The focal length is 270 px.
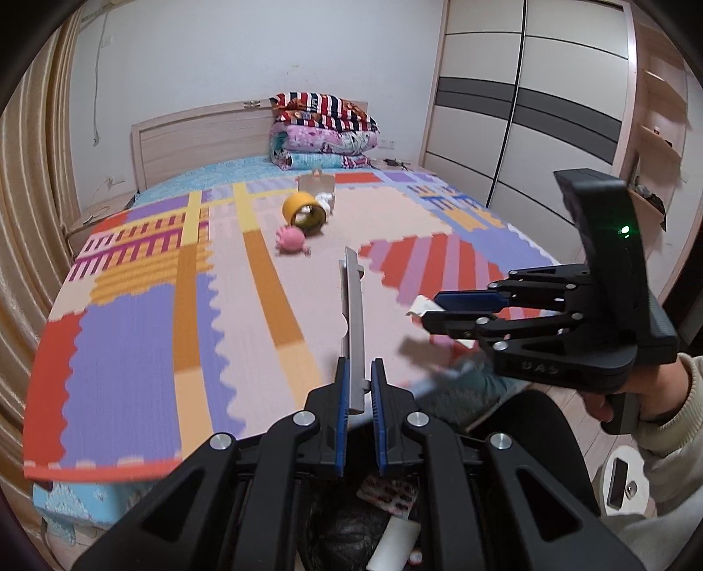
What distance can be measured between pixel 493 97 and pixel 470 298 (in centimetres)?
215.9

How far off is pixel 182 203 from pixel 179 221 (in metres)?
0.076

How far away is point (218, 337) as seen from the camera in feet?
0.672

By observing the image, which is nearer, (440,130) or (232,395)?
(232,395)

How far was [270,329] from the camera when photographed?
8.64 inches

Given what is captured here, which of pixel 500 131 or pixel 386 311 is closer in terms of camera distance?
pixel 386 311

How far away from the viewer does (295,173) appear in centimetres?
143.2

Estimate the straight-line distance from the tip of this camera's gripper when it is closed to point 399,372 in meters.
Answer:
0.081

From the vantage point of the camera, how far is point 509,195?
162.2 centimetres

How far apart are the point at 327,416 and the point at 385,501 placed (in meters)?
0.371

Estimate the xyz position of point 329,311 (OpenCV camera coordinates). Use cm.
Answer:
(-2.7, 1.0, 24.4)

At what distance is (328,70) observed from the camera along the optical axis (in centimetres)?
145.1

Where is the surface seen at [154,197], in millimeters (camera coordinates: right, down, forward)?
(-1218, -615, 1178)

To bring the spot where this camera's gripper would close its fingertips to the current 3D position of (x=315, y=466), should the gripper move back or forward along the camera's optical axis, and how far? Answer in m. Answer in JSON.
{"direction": "back", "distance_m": 0.068}

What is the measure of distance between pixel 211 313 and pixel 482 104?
228.6 centimetres

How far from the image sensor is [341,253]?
31.6 centimetres

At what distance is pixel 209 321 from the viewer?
0.215 meters

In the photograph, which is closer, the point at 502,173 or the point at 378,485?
the point at 378,485

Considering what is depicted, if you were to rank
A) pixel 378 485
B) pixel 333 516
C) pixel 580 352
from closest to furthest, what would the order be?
pixel 580 352, pixel 333 516, pixel 378 485

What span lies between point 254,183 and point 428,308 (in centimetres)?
43.7

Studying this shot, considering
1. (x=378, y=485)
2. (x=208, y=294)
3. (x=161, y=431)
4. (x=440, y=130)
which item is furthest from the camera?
(x=440, y=130)

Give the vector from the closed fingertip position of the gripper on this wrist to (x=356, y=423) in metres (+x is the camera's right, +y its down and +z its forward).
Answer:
(-0.001, 0.046, 0.033)

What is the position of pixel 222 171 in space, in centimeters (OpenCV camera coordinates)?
(-88.7, -83.8, 145.1)

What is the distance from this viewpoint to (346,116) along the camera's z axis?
1.412 metres

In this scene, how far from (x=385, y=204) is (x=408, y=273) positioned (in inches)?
7.87

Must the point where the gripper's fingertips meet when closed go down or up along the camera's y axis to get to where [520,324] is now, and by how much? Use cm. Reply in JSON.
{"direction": "up", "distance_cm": 2.1}

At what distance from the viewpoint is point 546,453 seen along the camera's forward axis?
29.1 cm
